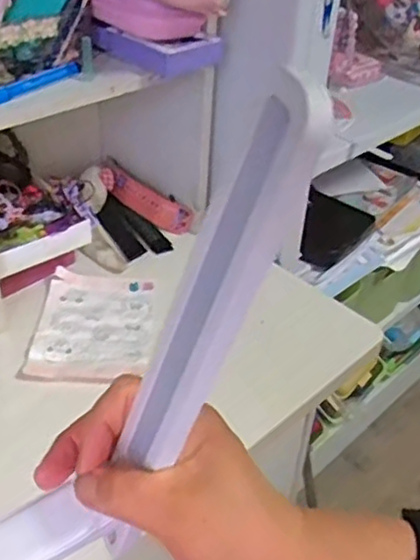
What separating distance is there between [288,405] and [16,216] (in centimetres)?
42.7

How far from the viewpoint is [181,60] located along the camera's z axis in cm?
66.0

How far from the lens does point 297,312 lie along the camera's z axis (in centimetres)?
81.2

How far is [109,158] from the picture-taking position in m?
0.947

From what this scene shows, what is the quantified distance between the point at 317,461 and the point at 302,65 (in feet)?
3.019

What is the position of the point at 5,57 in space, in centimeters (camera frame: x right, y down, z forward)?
(-19.7, -21.5, 62.1)

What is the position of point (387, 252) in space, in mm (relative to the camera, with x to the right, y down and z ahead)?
(308, -47, 1115)

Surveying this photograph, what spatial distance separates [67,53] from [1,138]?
0.664 ft

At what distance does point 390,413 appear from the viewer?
1.538 m

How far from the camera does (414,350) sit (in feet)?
4.982

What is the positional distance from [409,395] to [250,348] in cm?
83.3

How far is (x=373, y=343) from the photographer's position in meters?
0.784

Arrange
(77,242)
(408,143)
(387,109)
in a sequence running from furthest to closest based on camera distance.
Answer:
(408,143) → (387,109) → (77,242)

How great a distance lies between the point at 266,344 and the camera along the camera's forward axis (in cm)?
84.7

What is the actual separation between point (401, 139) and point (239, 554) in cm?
115.7

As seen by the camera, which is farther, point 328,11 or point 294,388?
point 294,388

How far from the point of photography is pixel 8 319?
2.348 ft

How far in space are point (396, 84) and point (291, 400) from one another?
58.1cm

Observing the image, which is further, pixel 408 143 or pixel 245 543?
pixel 408 143

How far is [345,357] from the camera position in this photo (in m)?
0.811

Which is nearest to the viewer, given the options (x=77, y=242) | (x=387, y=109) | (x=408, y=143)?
(x=77, y=242)

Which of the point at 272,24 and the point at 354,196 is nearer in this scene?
the point at 272,24

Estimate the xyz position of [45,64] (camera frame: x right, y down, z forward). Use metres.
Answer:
(-0.169, -0.221, 0.658)
